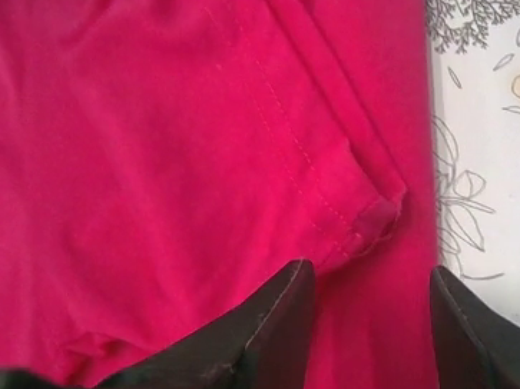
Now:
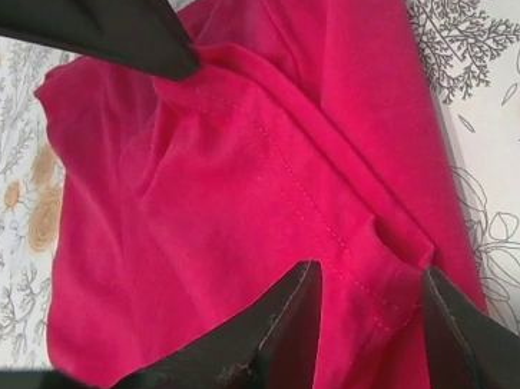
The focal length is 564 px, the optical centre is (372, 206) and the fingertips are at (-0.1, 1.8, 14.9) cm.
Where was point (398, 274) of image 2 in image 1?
[372, 206]
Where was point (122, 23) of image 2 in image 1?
out of view
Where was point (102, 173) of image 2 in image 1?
[6, 3]
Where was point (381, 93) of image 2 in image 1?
[383, 23]
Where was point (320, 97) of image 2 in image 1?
[313, 3]
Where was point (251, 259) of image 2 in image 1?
[197, 151]
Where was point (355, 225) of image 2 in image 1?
[327, 145]
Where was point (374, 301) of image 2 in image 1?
[340, 225]
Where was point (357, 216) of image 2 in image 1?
[330, 136]
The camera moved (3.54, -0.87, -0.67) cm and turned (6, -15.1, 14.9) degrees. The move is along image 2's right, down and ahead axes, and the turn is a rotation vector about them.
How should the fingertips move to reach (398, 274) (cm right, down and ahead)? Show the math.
Same point in image 1: (372, 206)
Lens distortion: small
With the camera's turn undone = (372, 206) rotated by (-6, 15.1, -14.9) degrees = (531, 246)
Shift in x = 531 - 398 = 133 px
Pixels from centre = 531 - 372 = 159 px
Depth = (focal length × move right - pixels from centre × move ahead) / shift = (564 × 3.54 - 159 × (-0.67)) / 133 = (1996.56 - (-106.53)) / 133 = 2103.09 / 133 = 15.8 cm
Right of the camera = (x - centre x) × depth / focal length = (398 - 372) × 15.8 / 564 = 0.7 cm
Down from the camera = (y - centre y) × depth / focal length = (274 - 206) × 15.8 / 564 = 1.9 cm
From the fingertips = (right, down, depth) - fingertips = (0.7, 1.9, 15.8) - (-0.1, 1.8, 14.9) = (0.8, 0.1, 0.9) cm
Is that point where the fingertips would close? maybe
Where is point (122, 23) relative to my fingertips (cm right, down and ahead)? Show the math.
Same point in image 1: out of view, so can't triangulate
Depth ≈ 20.6 cm
Right of the camera = (x - centre x) × depth / focal length = (122 - 372) × 20.6 / 564 = -9.1 cm
Down from the camera = (y - centre y) × depth / focal length = (23 - 206) × 20.6 / 564 = -6.7 cm
From the fingertips = (right, down, depth) - fingertips = (-9.1, -6.7, 20.6) - (-0.1, 1.8, 14.9) = (-9.0, -8.5, 5.7) cm
Is that point where the fingertips would close? no
